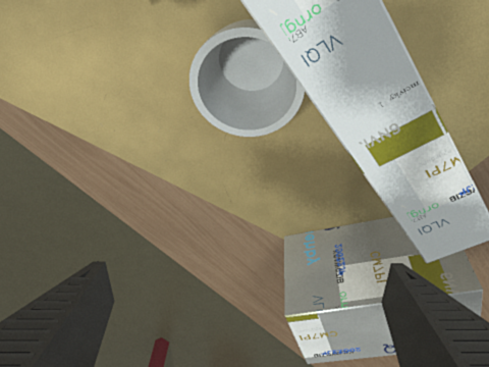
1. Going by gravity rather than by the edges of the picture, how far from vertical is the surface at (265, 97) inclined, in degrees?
13°
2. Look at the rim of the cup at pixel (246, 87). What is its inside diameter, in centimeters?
5 cm
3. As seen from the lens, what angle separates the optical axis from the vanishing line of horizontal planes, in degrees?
51°
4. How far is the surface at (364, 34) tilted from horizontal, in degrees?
0°
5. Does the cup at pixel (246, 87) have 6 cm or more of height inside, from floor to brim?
no
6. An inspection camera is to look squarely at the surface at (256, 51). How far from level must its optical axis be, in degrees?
90°
